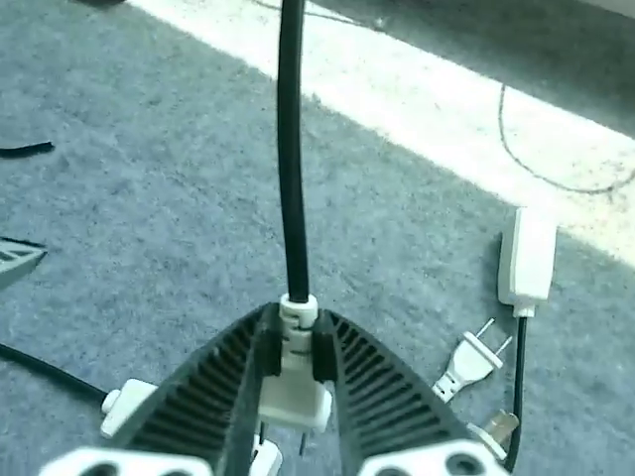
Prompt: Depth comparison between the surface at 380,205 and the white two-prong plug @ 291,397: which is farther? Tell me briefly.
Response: The surface at 380,205 is deeper.

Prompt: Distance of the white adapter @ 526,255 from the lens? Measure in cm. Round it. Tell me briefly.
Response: It's roughly 23 cm from the lens.

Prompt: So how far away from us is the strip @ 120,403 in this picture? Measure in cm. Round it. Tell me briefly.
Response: That's 21 cm.

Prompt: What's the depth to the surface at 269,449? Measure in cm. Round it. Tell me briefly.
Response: I'd estimate 20 cm.

